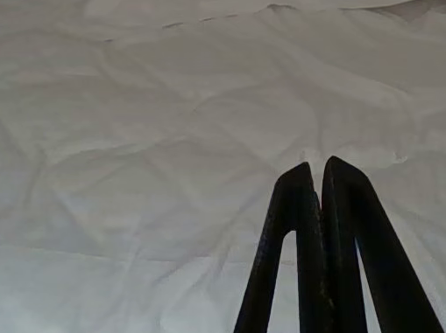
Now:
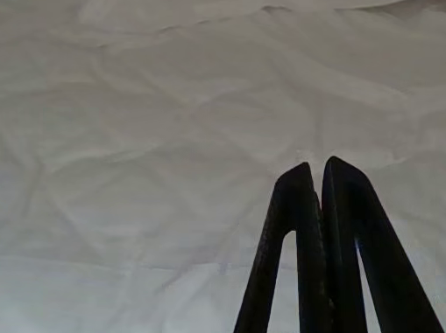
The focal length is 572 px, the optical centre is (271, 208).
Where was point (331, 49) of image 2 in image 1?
[336, 48]
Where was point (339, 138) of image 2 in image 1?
[342, 136]
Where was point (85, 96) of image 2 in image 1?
[90, 89]
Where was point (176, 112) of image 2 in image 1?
[180, 107]
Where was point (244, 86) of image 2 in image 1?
[247, 83]
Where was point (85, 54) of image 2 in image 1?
[91, 48]
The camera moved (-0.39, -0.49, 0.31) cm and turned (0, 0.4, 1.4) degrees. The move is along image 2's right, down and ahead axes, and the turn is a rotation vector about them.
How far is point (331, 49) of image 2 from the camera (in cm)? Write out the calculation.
Match in image 1: (336, 48)
Lens distortion: small
With the camera's turn undone = (336, 48) rotated by (0, -0.4, -1.4) degrees = (328, 47)
Shift in x = 328 - 331 = -3 px, too small to triangulate
Estimated depth: about 85.2 cm
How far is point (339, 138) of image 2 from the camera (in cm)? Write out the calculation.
Match in image 1: (342, 136)
Lens distortion: small
With the camera's turn undone = (342, 136) rotated by (0, -0.4, -1.4) degrees = (336, 134)
Shift in y = 134 - 138 = -4 px, too small to triangulate
Estimated depth: about 69.9 cm
